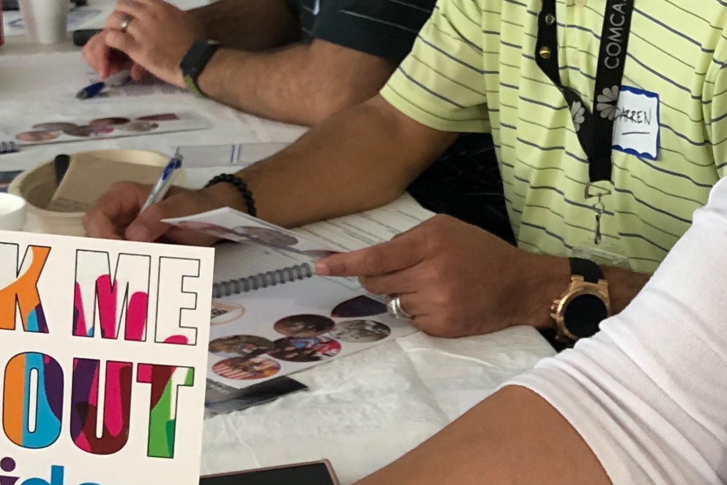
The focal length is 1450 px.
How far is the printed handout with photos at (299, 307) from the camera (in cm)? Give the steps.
Opposite edges: (208, 329), (414, 329)
Real size ≈ 18.1 cm
Size in the image = 414 - 208 = 206 px
Depth = focal length × real size / size in the image = 1450 × 18.1 / 206 = 127.4 cm
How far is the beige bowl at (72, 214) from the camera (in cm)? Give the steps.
Opposite edges: (25, 203), (168, 157)
Real size ≈ 15.4 cm
Size in the image = √((168 - 25)² + (203 - 157)²) = 150 px
Depth = focal length × real size / size in the image = 1450 × 15.4 / 150 = 148.9 cm
